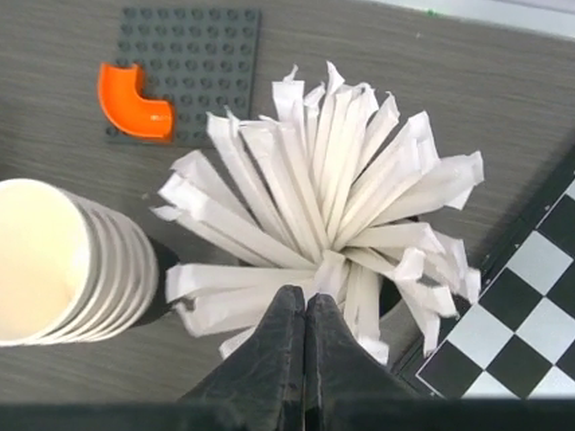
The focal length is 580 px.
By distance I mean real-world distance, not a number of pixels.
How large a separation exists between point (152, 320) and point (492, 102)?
12.73 inches

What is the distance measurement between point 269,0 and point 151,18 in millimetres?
108

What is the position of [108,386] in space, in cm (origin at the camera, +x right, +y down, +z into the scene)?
(-14.9, 14.3, 48.9)

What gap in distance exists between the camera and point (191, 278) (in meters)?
0.269

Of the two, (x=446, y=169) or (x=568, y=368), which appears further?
(x=568, y=368)

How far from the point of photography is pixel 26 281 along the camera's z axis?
0.335 metres

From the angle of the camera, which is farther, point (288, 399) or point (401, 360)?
point (401, 360)

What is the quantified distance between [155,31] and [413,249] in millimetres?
371

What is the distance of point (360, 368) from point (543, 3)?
485 mm

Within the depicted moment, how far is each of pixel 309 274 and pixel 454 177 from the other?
0.079 meters

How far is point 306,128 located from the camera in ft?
0.871

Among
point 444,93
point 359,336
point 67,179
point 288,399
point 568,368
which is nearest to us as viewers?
point 288,399

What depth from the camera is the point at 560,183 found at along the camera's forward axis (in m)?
0.435

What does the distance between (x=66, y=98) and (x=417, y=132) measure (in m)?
0.389

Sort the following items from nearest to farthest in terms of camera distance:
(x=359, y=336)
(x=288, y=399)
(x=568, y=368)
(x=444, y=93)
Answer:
1. (x=288, y=399)
2. (x=359, y=336)
3. (x=568, y=368)
4. (x=444, y=93)

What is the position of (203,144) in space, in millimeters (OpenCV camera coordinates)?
(-71, -61, 504)

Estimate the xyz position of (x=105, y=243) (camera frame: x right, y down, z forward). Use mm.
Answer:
(-99, 16, 324)

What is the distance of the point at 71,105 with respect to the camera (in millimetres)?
540

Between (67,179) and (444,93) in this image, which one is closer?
(444,93)

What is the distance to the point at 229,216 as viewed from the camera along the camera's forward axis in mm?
276

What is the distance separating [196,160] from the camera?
274mm

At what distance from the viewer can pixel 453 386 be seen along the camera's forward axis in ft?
1.386

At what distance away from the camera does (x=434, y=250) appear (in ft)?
0.820
